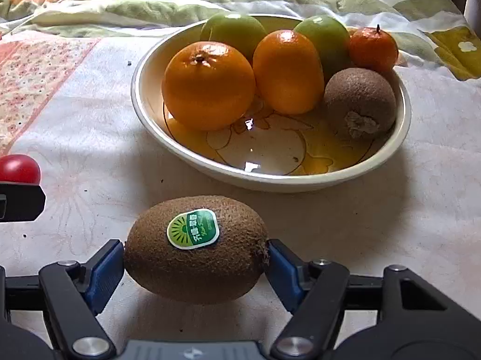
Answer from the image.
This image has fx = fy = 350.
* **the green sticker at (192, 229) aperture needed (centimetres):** 1.9
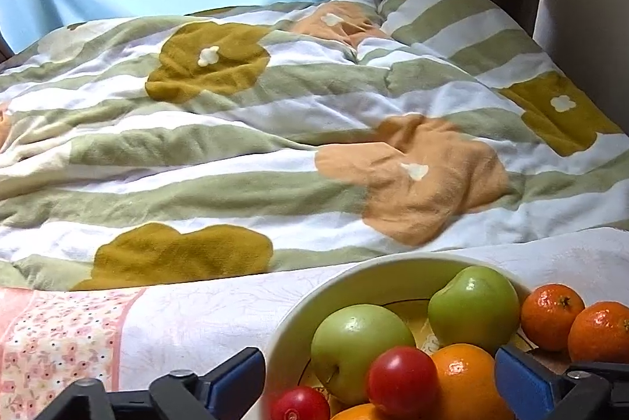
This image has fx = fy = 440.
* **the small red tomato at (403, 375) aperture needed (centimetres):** 3.2
